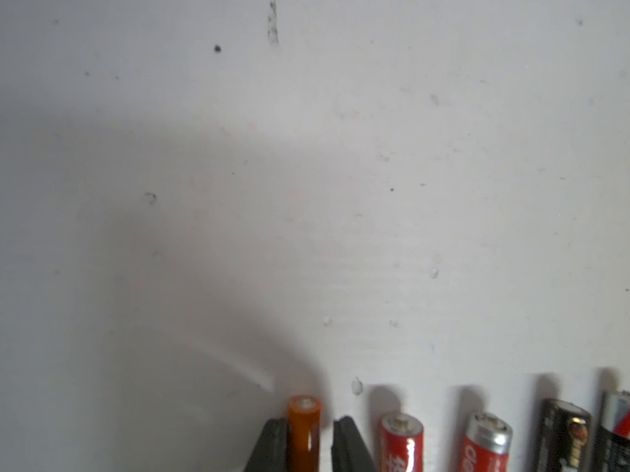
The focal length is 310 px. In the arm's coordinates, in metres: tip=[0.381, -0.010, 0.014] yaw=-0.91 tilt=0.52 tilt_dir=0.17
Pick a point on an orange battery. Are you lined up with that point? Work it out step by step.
Orange battery: at (303, 462)
Going straight down, the gripper lands at: (312, 430)
Error right in the picture ≈ -0.004 m
Error up in the picture ≈ -0.004 m
Picture right, in the arm's axes = (cos(yaw), sin(yaw)) = (cos(-0.91), sin(-0.91)) = (0.614, -0.790)
Picture up, in the arm's axes = (-sin(yaw), cos(yaw)) = (0.790, 0.614)
Move = error right * picture right + error up * picture up = -0.004 * (0.614, -0.790) + (-0.004) * (0.790, 0.614) = (-0.006, 0.001) m
Goal = tip + move = (0.381, -0.010) + (-0.006, 0.001) = (0.375, -0.009) m
Length of the move = sqrt((-0.006)^2 + 0.001^2) = 0.006 m
Lined up (within 0.02 m)? 0.006 < 0.02, so yes
